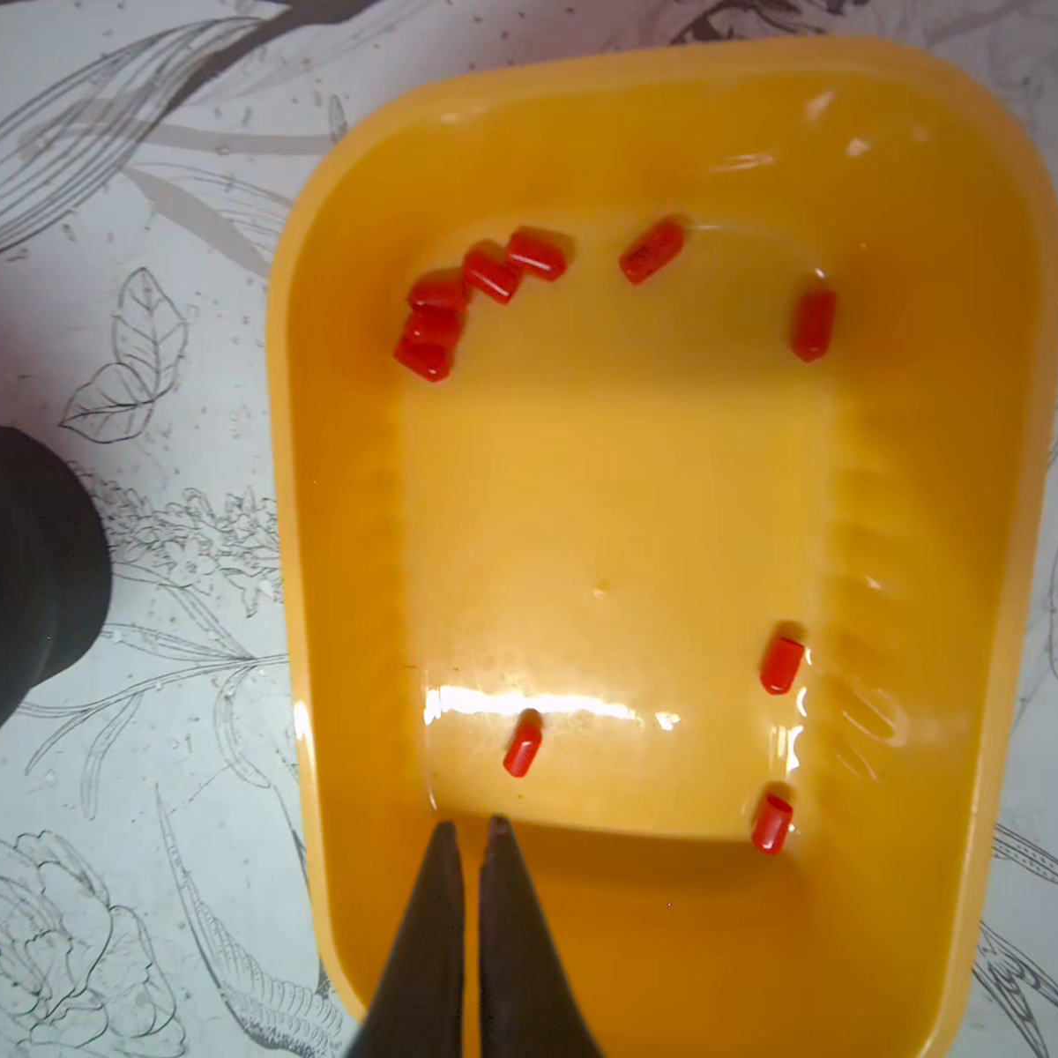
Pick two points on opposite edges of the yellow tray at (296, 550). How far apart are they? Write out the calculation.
True size ≈ 16.6 cm
Edges: (281, 547), (1036, 547)
Size in the image = 1036 − 281 = 755 px
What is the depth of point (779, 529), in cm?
19.1
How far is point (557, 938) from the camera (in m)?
0.20
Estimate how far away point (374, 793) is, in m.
0.19
